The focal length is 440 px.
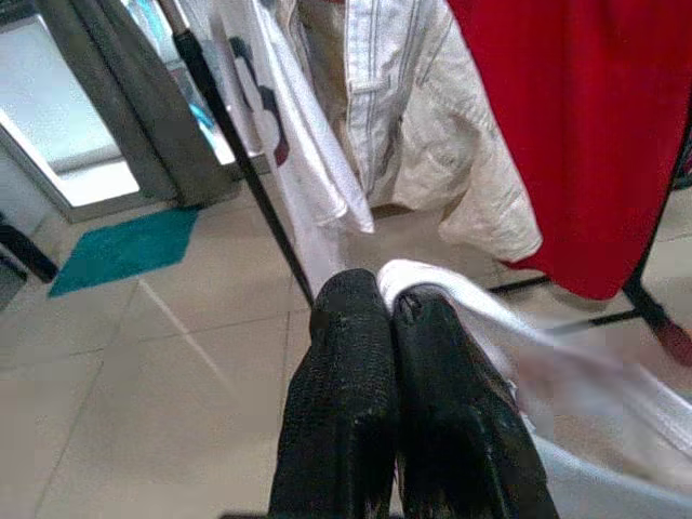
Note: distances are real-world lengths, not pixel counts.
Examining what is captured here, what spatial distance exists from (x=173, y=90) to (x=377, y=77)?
925 millimetres

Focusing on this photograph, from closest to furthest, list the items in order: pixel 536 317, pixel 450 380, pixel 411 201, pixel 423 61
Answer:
pixel 450 380 → pixel 423 61 → pixel 411 201 → pixel 536 317

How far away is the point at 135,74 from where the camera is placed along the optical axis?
1130 millimetres

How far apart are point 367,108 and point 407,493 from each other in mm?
473

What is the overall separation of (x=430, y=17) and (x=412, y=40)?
0.028 m

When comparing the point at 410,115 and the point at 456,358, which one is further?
the point at 410,115

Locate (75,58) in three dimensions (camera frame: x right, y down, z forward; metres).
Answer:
(-0.707, -0.521, 1.108)

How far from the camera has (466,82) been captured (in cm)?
44.9

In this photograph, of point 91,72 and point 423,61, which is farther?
point 91,72

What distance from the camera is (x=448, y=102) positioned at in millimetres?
467

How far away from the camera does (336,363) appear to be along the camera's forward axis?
0.063m

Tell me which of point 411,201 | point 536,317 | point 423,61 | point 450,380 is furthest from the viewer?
point 536,317

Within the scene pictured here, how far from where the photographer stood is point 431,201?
60.1 centimetres

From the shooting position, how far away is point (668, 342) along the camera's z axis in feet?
2.735

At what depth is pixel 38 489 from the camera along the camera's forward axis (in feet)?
3.086

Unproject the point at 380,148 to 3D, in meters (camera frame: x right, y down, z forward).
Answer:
(0.038, -0.143, 0.552)

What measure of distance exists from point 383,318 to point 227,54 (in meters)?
0.593

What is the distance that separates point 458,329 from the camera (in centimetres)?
7.2

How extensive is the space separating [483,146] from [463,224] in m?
0.144

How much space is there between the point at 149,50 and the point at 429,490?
51.89 inches

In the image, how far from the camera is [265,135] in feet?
1.615

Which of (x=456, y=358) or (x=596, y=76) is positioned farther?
(x=596, y=76)

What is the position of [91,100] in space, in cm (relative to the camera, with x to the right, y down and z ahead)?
(-71.8, -44.8, 119.7)
